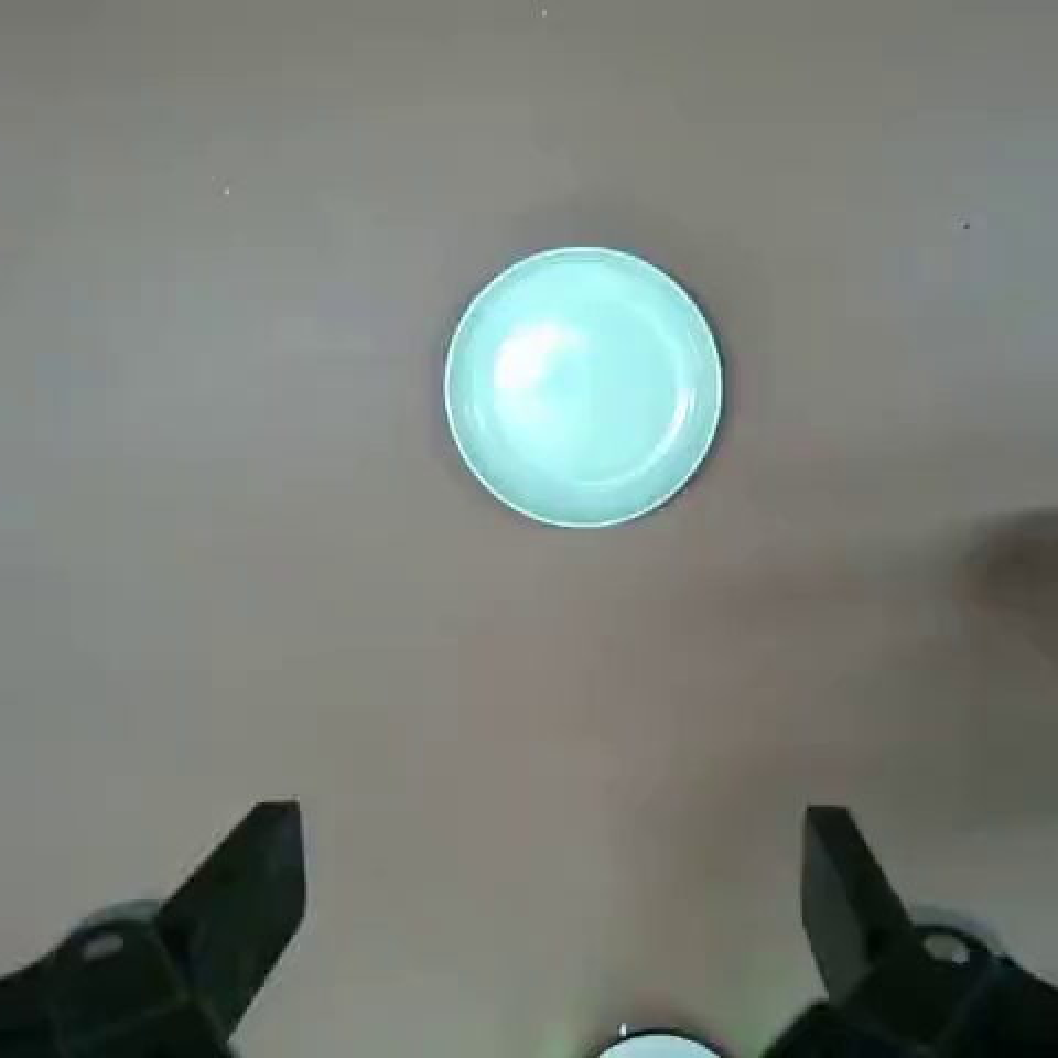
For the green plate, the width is 20 cm.
